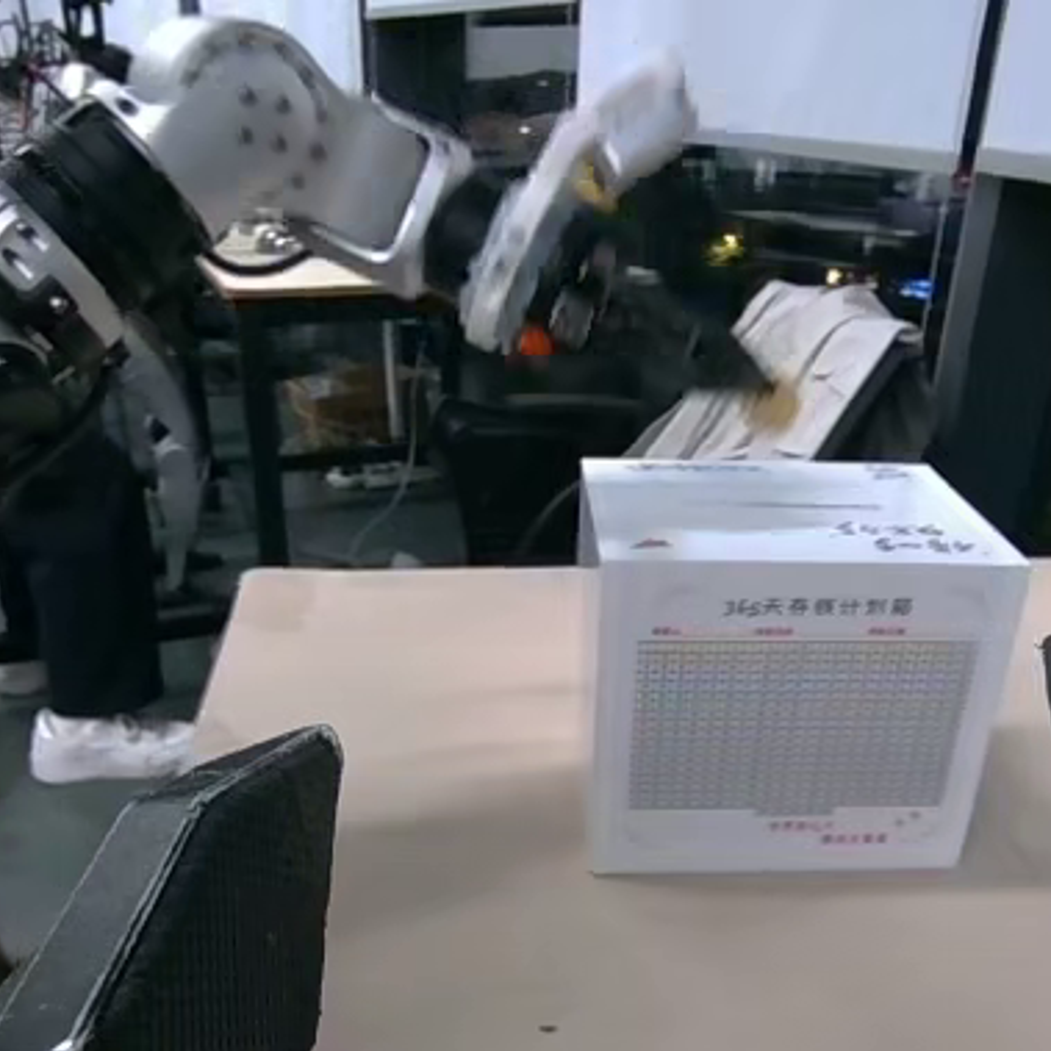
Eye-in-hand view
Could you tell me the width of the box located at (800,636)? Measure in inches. approx. 6.2 inches
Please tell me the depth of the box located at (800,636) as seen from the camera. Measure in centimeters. approx. 41.3 centimeters
